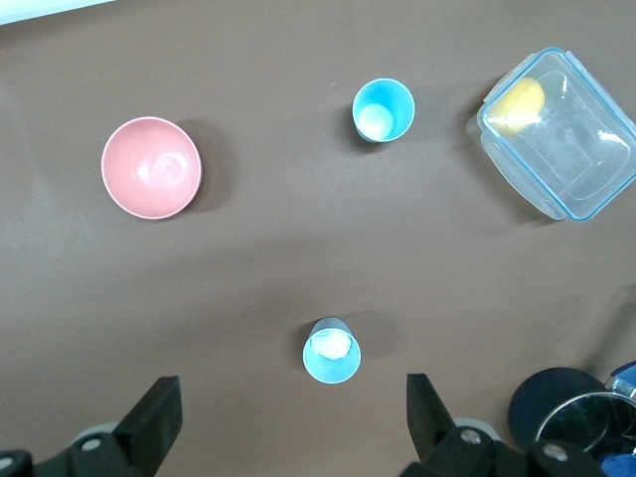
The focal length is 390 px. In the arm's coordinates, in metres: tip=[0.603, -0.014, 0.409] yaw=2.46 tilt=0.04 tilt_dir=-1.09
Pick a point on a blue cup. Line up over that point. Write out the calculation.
Blue cup: pixel (332, 357)
Spot straight below the gripper: (321, 252)
Offset right in the image ≈ 0.016 m
Offset up in the image ≈ -0.152 m
Image right, in the arm's axes = (cos(yaw), sin(yaw)) = (cos(2.46), sin(2.46)) = (-0.777, 0.630)
Image up, in the arm's axes = (-sin(yaw), cos(yaw)) = (-0.630, -0.777)
Move = offset right × image right + offset up × image up = 0.016 × (-0.777, 0.630) + (-0.152) × (-0.630, -0.777) = (0.083, 0.128) m
Goal = tip + move = (0.603, -0.014) + (0.083, 0.128) = (0.686, 0.114) m
Distance to move = √(0.083² + 0.128²) = 0.153 m
Already lined up (within 0.02 m)? 0.153 ≥ 0.02, so no
